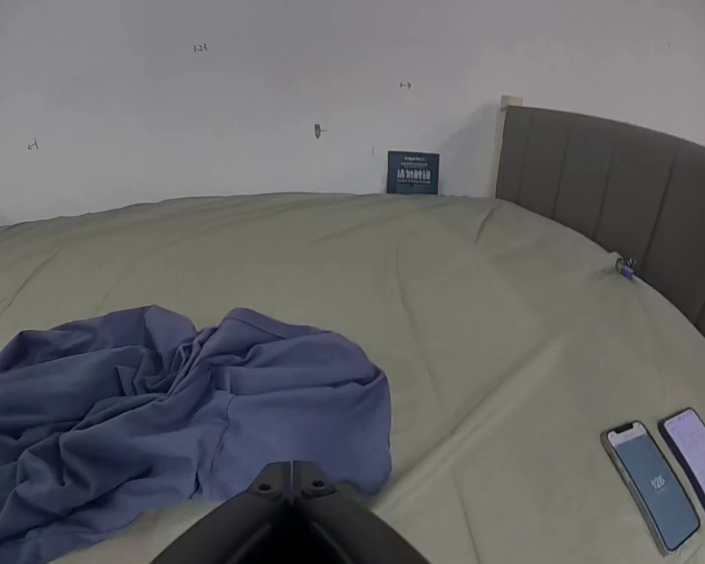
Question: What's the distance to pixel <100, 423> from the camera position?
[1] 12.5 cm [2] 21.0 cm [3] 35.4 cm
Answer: [2] 21.0 cm

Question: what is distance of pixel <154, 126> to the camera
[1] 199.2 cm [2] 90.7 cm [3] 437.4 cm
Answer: [2] 90.7 cm

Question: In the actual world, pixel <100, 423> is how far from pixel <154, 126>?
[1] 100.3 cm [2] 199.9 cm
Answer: [1] 100.3 cm

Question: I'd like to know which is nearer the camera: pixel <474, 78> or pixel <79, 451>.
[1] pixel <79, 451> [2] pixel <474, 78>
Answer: [1] pixel <79, 451>

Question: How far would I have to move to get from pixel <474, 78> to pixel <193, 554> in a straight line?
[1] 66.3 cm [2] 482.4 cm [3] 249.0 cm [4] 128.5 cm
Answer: [4] 128.5 cm

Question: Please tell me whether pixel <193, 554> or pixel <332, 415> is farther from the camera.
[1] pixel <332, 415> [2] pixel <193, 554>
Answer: [1] pixel <332, 415>

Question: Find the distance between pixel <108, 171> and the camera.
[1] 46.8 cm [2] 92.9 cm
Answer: [2] 92.9 cm

